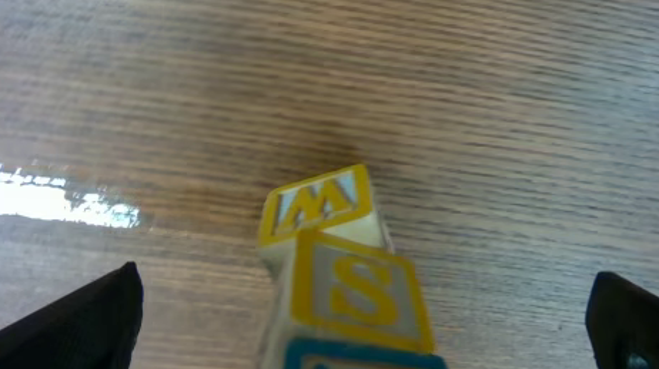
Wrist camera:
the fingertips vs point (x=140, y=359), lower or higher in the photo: higher
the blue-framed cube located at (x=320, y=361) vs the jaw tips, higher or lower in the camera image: lower
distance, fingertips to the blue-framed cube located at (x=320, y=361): 22 millimeters
